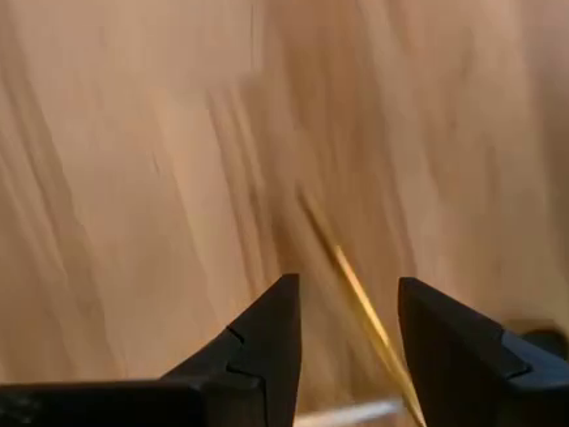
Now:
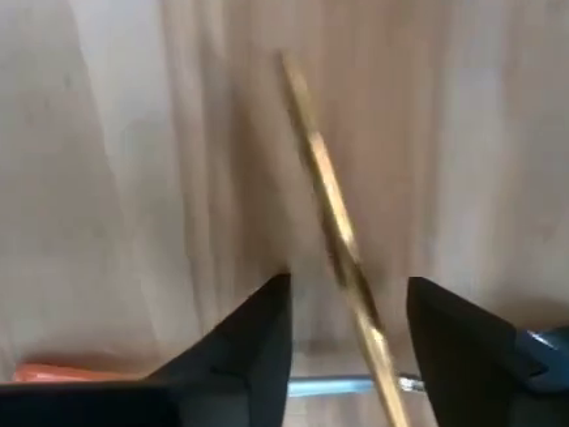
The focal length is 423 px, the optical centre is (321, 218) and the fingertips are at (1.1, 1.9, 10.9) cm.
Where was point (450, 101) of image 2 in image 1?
[405, 196]
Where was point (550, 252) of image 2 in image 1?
[503, 279]
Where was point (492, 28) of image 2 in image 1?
[417, 149]
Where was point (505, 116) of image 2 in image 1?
[442, 198]
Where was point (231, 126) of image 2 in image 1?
[275, 234]
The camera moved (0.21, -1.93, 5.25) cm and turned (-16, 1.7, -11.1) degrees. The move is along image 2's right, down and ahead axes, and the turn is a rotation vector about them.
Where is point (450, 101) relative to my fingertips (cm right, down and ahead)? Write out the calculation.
Same point in image 1: (405, 196)
Lens distortion: small
Without the rotation = (405, 196) rotated by (16, -1.7, 11.1) degrees = (410, 90)
Parallax in x = 410 - 450 = -40 px
Pixels from centre = 410 - 321 = 89 px
Depth = (focal length * move right - pixels from centre * move ahead) / parallax = (423 * 0.21 - 89 * 5.25) / (-40) = (88.83 - 467.25) / (-40) = -378.42 / (-40) = 9.5 cm
Right of the camera = (x - centre x) * depth / focal length = (450 - 321) * 9.5 / 423 = 2.9 cm
Down from the camera = (y - centre y) * depth / focal length = (101 - 218) * 9.5 / 423 = -2.6 cm
Offset = (right, down, depth) - fingertips = (2.9, -2.6, 9.5) - (1.1, 1.9, 10.9) = (1.8, -4.5, -1.4) cm
If I closed now, would that point be between the fingertips? no
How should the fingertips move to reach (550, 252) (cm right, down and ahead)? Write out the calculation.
Same point in image 1: (503, 279)
Lens distortion: small
Without the rotation = (503, 279) rotated by (16, -1.7, 11.1) degrees = (483, 193)
Parallax in x = 483 - 550 = -67 px
Pixels from centre = 483 - 321 = 162 px
Depth = (focal length * move right - pixels from centre * move ahead) / parallax = (423 * 0.21 - 162 * 5.25) / (-67) = (88.83 - 850.5) / (-67) = -761.67 / (-67) = 11.4 cm
Right of the camera = (x - centre x) * depth / focal length = (550 - 321) * 11.4 / 423 = 6.2 cm
Down from the camera = (y - centre y) * depth / focal length = (252 - 218) * 11.4 / 423 = 0.9 cm
Offset = (right, down, depth) - fingertips = (6.2, 0.9, 11.4) - (1.1, 1.9, 10.9) = (5.1, -1.0, 0.5) cm
If I closed now, would that point be between the fingertips? no
